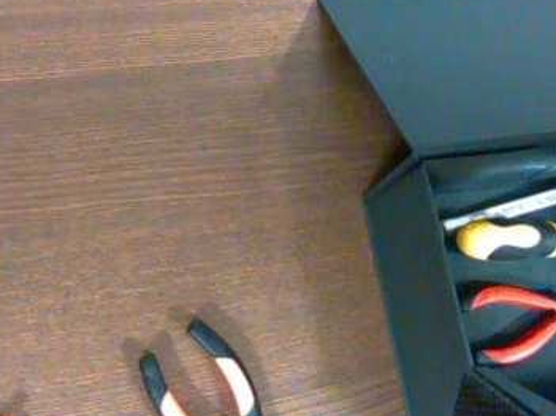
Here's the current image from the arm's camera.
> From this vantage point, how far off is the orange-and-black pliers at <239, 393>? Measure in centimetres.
Roughly 30.4 centimetres.
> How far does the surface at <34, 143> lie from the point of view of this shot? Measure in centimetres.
I'd estimate 33.6 centimetres.
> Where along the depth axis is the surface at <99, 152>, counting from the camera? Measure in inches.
Its depth is about 13.5 inches.
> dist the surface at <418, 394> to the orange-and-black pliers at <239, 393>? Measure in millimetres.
108 millimetres
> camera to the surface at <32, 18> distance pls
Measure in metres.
Roughly 0.360 metres.
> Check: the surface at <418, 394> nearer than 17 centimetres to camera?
nope
